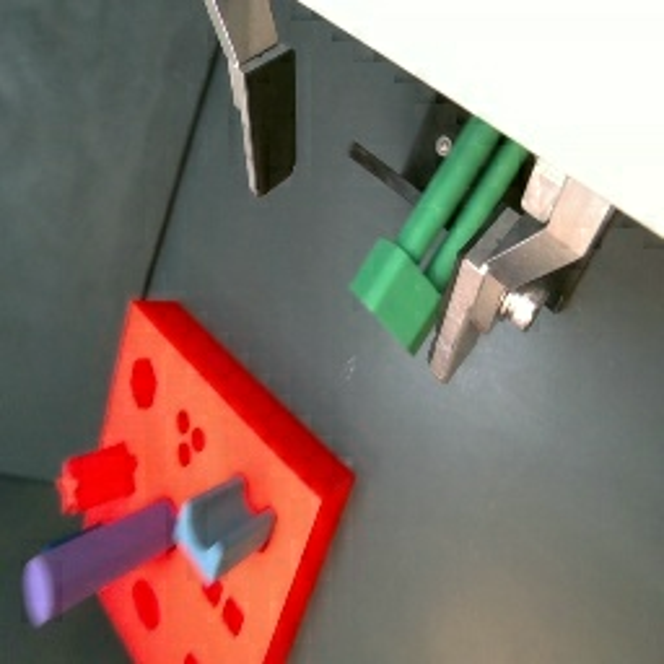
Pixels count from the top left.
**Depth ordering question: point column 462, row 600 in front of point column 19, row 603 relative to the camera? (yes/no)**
yes

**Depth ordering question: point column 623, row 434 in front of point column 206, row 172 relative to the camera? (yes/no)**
yes

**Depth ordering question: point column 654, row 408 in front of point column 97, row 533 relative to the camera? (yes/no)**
yes

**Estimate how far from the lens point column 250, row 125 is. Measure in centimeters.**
12.9 cm

